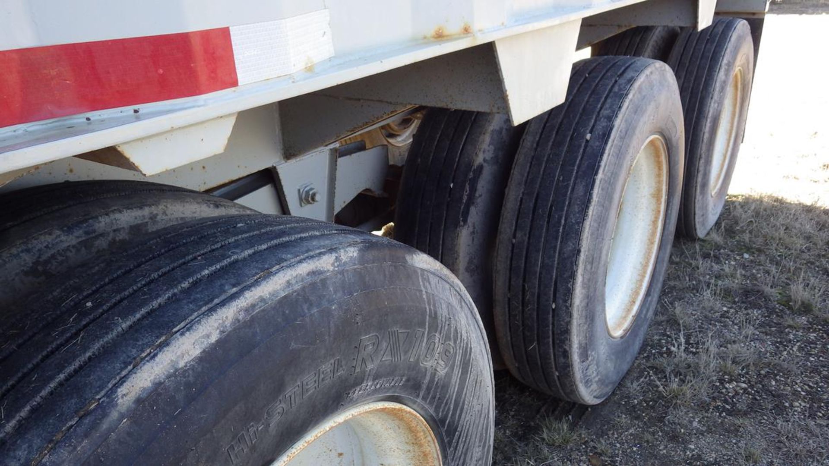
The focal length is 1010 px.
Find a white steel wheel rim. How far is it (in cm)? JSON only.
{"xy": [636, 235], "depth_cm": 305.9}
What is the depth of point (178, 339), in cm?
155.8
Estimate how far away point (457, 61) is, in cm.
205.5
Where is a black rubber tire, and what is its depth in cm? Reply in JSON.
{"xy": [581, 225], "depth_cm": 240.1}
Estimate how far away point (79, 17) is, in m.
1.432
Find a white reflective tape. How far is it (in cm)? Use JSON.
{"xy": [281, 45], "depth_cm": 160.9}
